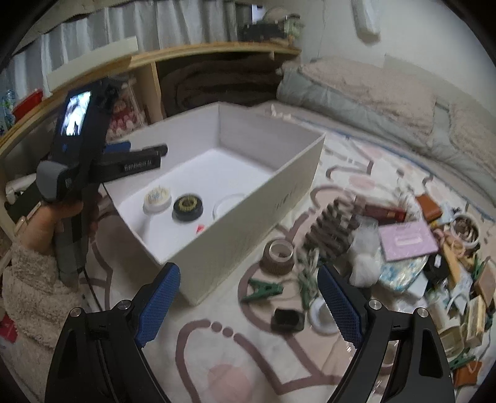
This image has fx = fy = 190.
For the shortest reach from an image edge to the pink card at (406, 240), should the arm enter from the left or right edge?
right

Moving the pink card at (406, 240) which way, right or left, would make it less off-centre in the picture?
left

